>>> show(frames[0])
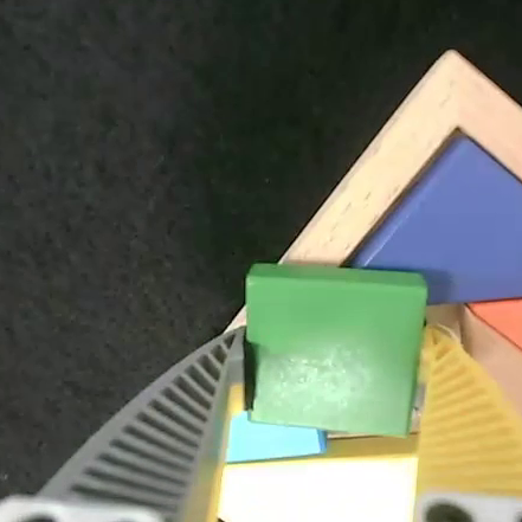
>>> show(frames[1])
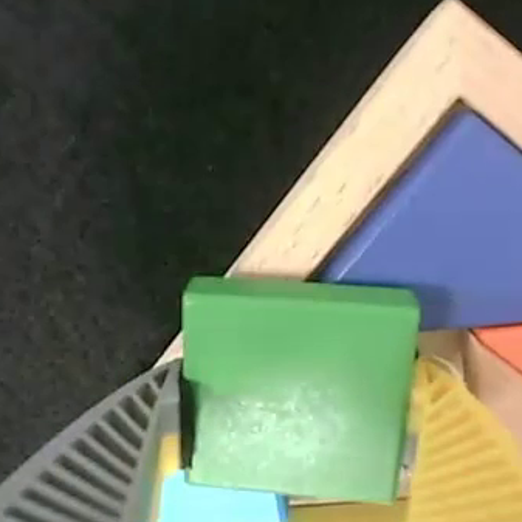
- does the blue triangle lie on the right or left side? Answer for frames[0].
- right
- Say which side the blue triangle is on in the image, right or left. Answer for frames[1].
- right
